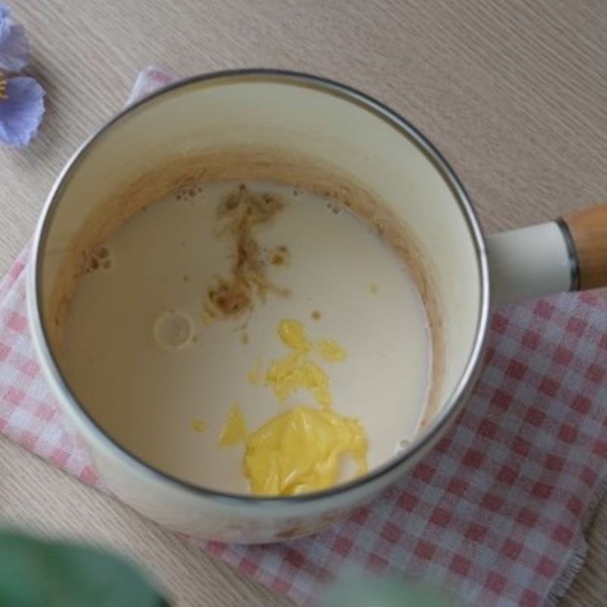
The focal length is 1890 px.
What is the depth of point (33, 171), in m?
0.74
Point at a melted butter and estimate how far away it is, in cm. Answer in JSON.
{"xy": [303, 451], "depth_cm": 68.9}
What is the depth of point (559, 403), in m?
0.72
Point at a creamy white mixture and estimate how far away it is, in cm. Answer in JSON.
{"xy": [214, 361], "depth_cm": 70.4}
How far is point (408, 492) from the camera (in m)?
0.70
